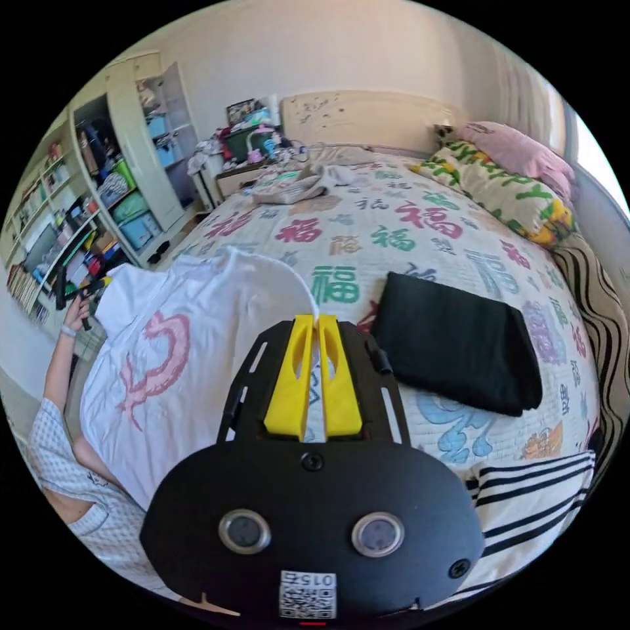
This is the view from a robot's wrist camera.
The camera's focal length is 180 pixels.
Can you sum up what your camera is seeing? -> A gripper with yellow fingers is held over a bed with clothes laid out on it, in a cluttered bedroom.
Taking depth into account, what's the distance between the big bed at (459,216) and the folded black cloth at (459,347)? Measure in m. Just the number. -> 0.503
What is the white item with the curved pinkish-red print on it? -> It's a white T-shirt spread out on the bed.
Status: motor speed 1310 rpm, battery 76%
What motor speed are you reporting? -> My motor speed is 1310 rpm.
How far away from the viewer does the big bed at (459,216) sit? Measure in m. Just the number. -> 0.423
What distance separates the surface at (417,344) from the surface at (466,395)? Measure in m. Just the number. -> 0.094
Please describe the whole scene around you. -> I'm in a bedroom, above a bed whose pale cover is printed with colourful Chinese characters, with clothes laid on it and pillows at the far right. Shelves and an open cabinet full of belongings stand on the left, next to a cluttered bedside table. A person in a light patterned top is at the left edge, reaching an arm towards a white shirt.
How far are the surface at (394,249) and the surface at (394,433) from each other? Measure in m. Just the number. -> 0.361
